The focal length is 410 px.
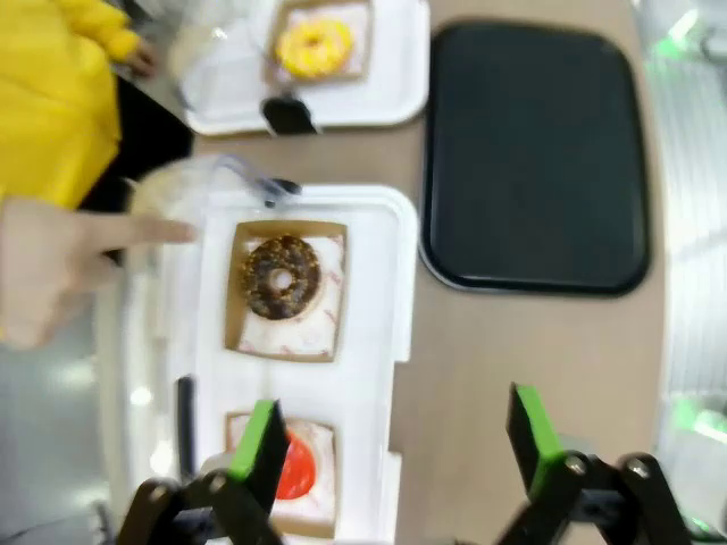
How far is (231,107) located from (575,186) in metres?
0.428

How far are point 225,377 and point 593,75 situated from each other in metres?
0.582

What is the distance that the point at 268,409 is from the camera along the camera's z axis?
0.416 feet

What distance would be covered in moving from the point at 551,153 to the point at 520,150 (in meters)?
0.036

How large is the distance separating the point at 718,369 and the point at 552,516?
482 millimetres

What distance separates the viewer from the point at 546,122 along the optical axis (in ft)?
1.354

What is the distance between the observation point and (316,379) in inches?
17.36

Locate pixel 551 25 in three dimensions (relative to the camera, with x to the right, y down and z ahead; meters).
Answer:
(0.231, -0.344, 0.413)

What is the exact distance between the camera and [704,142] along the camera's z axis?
1.226ft

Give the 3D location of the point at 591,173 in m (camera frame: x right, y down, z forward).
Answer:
(0.246, -0.135, 0.402)

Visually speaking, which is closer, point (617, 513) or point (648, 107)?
point (617, 513)

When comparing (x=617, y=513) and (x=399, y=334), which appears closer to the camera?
(x=617, y=513)

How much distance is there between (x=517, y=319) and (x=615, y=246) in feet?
0.455

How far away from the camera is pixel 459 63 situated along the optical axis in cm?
43.3

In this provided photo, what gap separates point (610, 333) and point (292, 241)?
0.358 metres

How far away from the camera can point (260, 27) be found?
0.468 meters

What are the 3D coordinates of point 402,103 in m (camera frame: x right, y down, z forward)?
(0.035, -0.213, 0.427)

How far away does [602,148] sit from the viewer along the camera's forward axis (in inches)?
15.74

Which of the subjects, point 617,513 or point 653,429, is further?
point 653,429

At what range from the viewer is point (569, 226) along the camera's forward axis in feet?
1.324

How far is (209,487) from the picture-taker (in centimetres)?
9.0
